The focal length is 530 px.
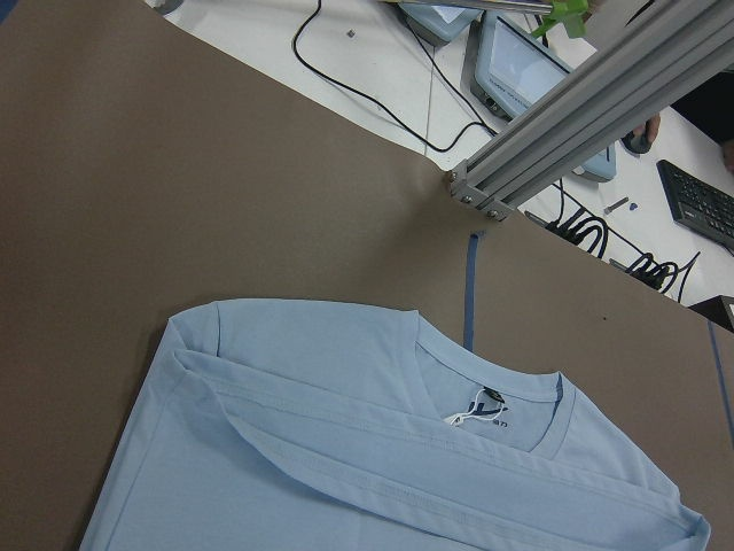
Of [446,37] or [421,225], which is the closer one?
[421,225]

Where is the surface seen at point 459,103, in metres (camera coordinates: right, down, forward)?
(0.133, -0.253, 0.772)

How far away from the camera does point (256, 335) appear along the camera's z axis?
1.143 feet

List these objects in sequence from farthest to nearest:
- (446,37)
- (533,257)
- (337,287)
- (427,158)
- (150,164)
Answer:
(446,37), (533,257), (427,158), (337,287), (150,164)

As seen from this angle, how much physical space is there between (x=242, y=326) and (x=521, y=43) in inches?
30.45

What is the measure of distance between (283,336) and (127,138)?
168 millimetres

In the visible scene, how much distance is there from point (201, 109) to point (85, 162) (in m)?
0.098

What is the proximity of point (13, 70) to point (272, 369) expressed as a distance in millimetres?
248

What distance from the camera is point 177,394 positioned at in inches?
12.08

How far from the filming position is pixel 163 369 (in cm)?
30.9

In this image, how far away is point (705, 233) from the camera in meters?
1.055

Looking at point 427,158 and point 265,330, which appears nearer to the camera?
point 265,330

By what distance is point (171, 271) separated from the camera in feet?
1.102

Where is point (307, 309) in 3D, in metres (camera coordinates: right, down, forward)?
(-0.042, 0.022, 0.377)

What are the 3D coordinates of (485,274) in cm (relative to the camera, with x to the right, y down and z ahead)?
(10.9, -0.3, 49.3)

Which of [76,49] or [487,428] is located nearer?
[76,49]

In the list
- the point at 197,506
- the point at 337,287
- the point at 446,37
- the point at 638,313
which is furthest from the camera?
the point at 446,37

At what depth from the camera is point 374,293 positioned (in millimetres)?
415

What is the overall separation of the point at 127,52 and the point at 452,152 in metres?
0.441

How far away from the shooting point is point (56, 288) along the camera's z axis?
296 millimetres

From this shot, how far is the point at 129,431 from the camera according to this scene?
0.942 feet

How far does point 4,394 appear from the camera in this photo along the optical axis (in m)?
0.264

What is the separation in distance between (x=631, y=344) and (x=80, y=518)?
1.745 ft
